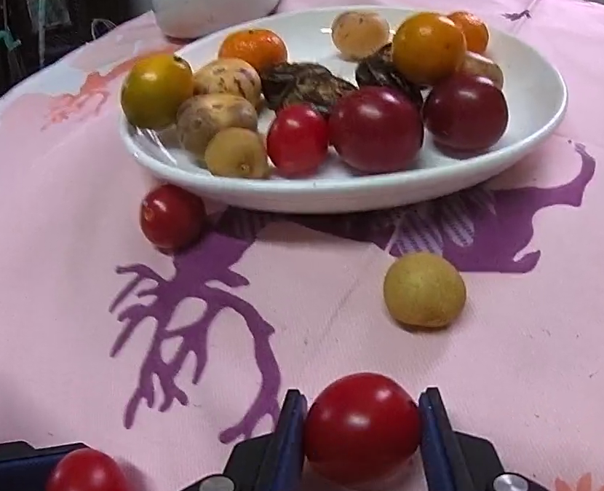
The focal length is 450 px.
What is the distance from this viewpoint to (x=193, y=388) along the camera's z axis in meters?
0.148

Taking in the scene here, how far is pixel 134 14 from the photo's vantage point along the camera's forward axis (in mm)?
1356

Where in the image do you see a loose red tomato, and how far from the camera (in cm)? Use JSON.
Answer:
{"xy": [172, 216], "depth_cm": 18.9}

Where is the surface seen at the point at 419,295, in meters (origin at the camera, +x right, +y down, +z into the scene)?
(0.037, 0.016, 0.139)

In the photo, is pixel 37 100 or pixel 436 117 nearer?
pixel 436 117

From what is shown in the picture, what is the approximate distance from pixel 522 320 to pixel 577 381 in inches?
1.21

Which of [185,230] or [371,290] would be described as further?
[185,230]

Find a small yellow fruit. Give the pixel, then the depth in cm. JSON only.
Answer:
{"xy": [424, 291], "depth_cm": 13.8}

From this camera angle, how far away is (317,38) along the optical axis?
32.8 cm

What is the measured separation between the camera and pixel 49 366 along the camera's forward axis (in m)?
0.164

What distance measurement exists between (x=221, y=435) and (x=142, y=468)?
3.1 centimetres

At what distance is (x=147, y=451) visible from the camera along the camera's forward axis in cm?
13.4

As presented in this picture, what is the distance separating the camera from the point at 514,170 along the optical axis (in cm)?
20.3

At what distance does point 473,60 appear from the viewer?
216 millimetres

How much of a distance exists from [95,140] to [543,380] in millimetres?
306

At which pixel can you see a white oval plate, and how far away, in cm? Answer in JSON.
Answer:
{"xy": [341, 197], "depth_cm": 15.9}

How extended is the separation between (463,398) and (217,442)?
80mm

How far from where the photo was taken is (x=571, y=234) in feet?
0.551

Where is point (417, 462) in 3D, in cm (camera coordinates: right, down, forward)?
(3.3, 6.4, 11.7)

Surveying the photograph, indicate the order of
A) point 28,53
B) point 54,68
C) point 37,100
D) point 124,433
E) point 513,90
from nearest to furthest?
point 124,433 → point 513,90 → point 37,100 → point 54,68 → point 28,53
